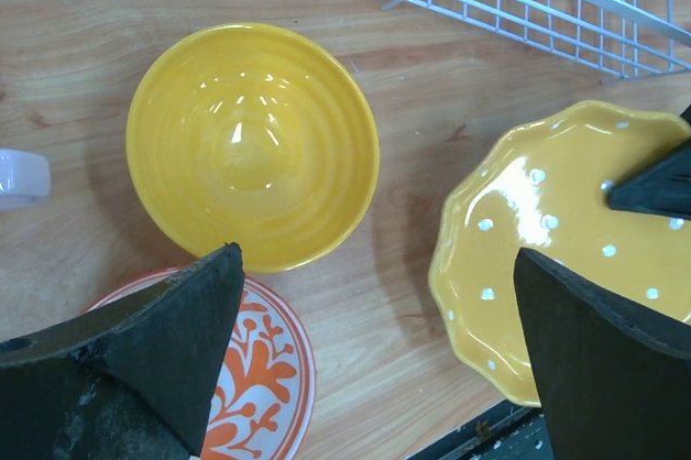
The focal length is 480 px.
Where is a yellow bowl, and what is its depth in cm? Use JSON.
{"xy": [252, 146], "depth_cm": 26.2}
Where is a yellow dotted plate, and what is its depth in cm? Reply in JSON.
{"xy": [527, 201], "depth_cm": 28.6}
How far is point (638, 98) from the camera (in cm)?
47.0
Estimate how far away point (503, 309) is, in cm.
29.0
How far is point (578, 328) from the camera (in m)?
0.102
